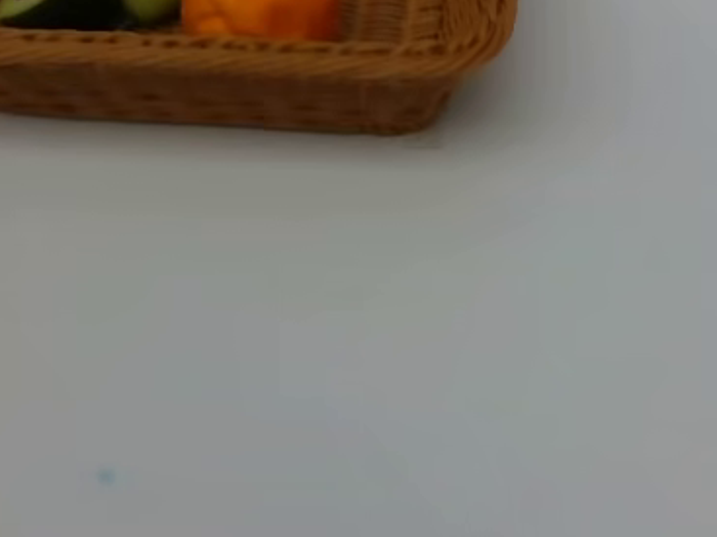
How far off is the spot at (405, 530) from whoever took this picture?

41.9 cm

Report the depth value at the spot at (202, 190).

53.8 cm

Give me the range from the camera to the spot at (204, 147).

55.8 cm

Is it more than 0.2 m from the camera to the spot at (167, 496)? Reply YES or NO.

YES

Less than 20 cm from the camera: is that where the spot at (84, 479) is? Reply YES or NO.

NO

